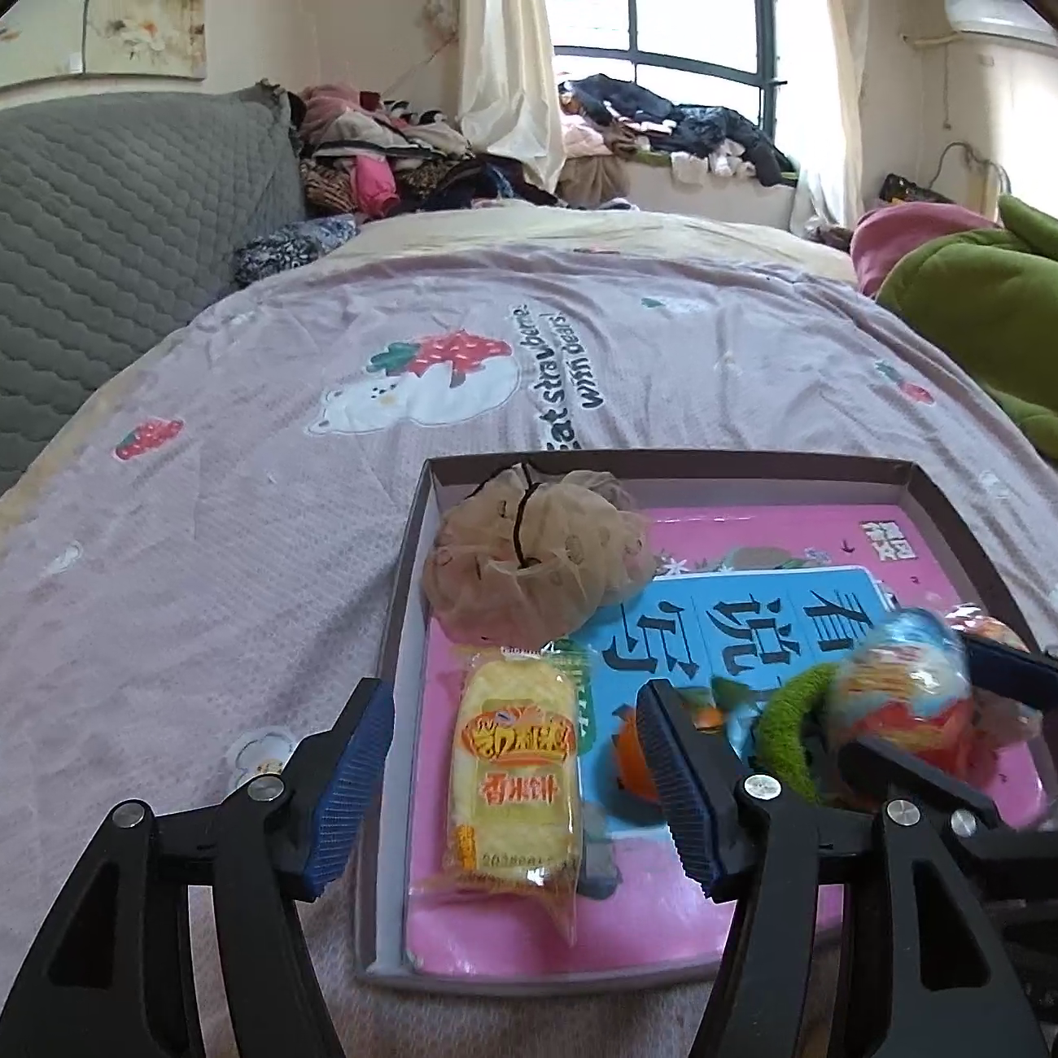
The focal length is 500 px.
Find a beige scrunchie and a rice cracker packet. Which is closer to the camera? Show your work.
Beige scrunchie: pixel (536, 566), depth ≈ 18.7 cm
Rice cracker packet: pixel (516, 782), depth ≈ 14.0 cm
Compare the depths: 14.0 < 18.7
Closer to the camera: rice cracker packet
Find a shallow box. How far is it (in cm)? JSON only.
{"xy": [398, 652], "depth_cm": 18.1}
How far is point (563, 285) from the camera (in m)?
0.508
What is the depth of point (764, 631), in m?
0.201
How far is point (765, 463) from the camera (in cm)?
24.9
